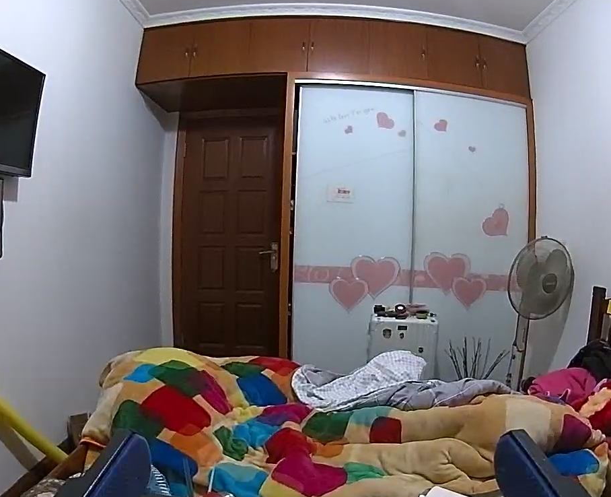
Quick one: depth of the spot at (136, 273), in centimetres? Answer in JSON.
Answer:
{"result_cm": 265.0}
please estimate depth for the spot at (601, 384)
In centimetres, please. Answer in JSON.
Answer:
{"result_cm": 114.4}
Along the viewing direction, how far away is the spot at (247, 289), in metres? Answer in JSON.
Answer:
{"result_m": 3.055}
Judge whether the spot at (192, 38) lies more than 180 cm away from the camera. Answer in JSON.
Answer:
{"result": true}
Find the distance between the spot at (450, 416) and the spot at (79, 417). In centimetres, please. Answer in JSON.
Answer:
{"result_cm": 178.0}
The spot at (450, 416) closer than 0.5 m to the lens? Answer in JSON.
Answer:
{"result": false}
